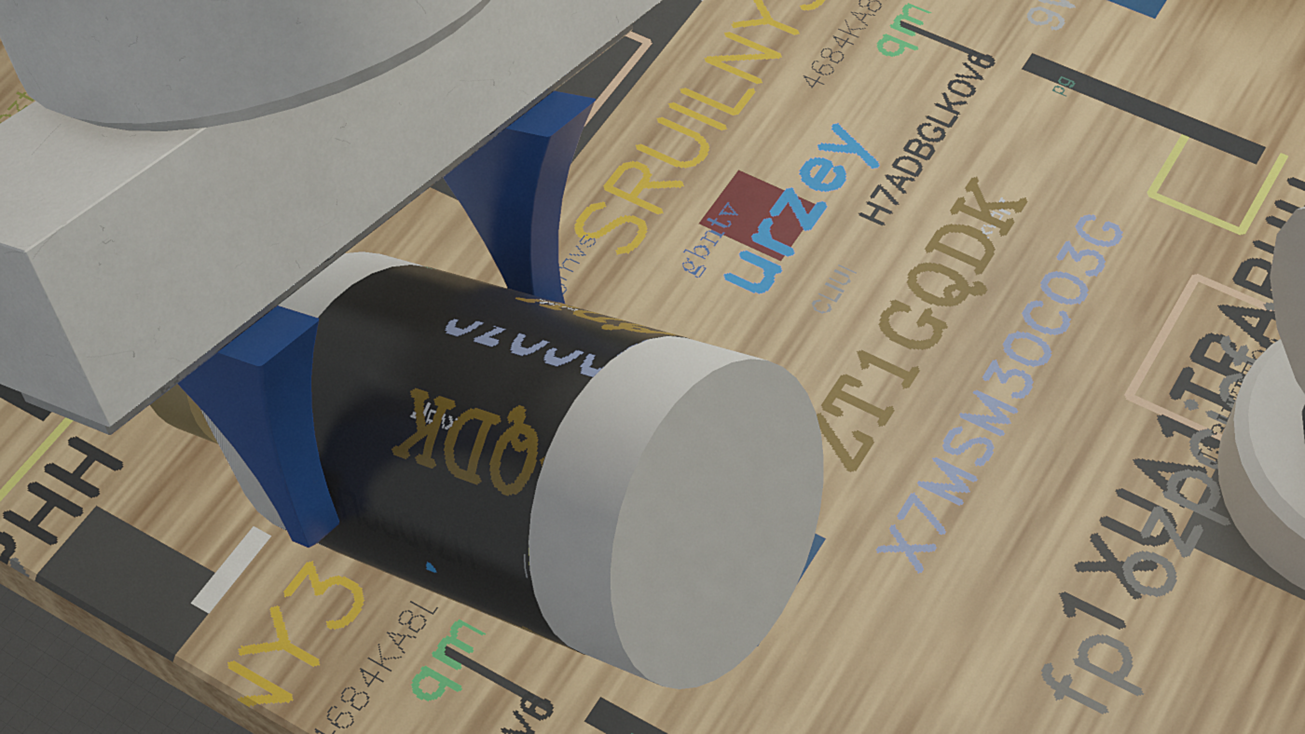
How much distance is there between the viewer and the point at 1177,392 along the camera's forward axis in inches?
29.27

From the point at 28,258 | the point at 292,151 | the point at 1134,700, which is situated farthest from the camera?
the point at 1134,700

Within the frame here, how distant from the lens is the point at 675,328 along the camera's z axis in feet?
2.509

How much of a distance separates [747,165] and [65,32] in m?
0.573

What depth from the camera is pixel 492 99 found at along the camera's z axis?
293 millimetres

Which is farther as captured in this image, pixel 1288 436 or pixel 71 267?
pixel 1288 436

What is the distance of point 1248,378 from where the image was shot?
70.7 cm

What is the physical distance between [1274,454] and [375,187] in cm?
48.0

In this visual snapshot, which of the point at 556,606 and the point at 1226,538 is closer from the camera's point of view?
the point at 556,606

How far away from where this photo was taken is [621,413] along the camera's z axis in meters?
0.276

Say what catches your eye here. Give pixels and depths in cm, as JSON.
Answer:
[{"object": "bottle", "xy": [554, 465], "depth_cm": 27.8}]

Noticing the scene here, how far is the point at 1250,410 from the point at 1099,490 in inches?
2.35

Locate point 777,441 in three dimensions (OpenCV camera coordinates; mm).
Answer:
(18, 11, 294)

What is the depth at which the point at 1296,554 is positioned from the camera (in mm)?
682

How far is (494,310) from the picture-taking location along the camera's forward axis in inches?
11.94

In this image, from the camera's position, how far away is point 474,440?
0.941 ft

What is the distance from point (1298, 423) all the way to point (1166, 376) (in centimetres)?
6.4

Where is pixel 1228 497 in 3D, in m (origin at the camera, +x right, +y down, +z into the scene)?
(0.200, 0.046, 0.708)
